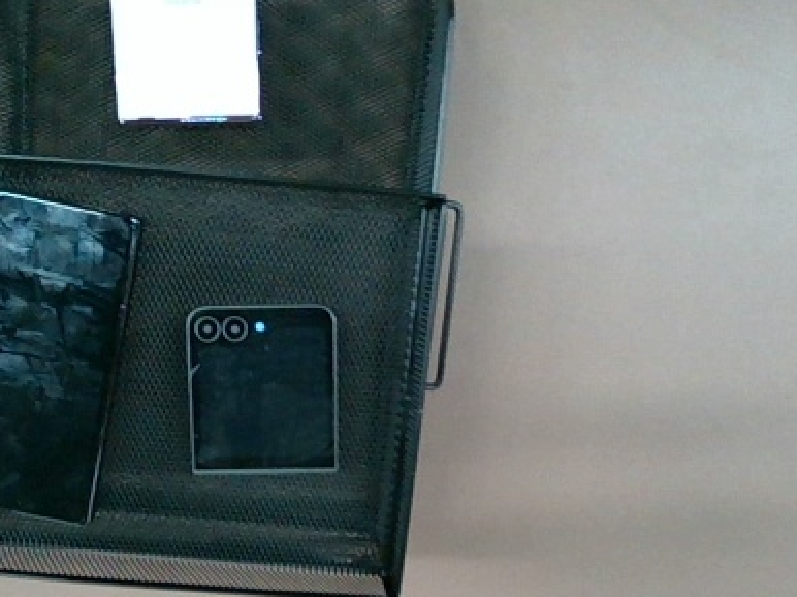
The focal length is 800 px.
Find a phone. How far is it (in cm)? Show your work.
Position in the image: (56, 271)
Opposite edges: (15, 510), (67, 204)
Span in pixels = √((67 − 15)² + (510 − 204)²) = 310 px
Physical span ≈ 16.4 cm
Depth = focal length × physical span / span in pixels = 800 × 16.4 / 310 = 42.3 cm
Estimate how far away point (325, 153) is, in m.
0.498
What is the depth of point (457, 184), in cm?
50.5
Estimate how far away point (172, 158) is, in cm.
49.8
